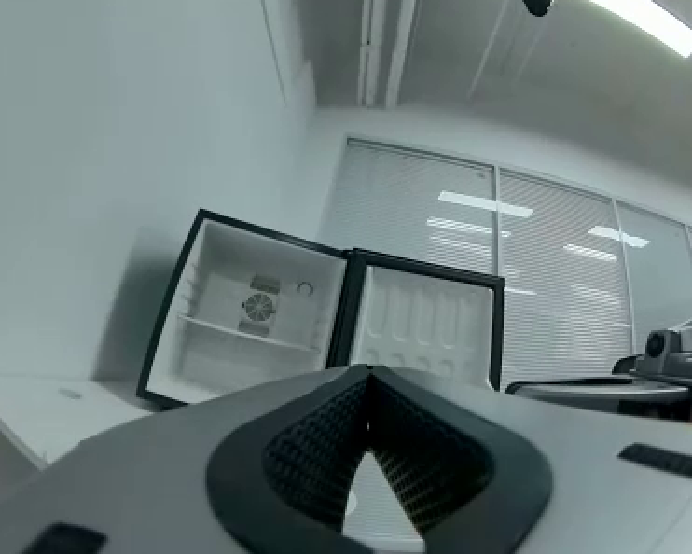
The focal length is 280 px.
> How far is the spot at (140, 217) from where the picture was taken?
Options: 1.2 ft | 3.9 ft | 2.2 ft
2.2 ft
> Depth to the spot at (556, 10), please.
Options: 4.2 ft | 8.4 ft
4.2 ft
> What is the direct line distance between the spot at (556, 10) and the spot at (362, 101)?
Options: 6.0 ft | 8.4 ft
6.0 ft
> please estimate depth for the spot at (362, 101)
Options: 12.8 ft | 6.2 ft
6.2 ft
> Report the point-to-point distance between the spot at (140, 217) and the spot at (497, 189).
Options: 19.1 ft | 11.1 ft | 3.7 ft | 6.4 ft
6.4 ft
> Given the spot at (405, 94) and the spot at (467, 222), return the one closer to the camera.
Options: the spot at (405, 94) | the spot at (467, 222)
the spot at (467, 222)
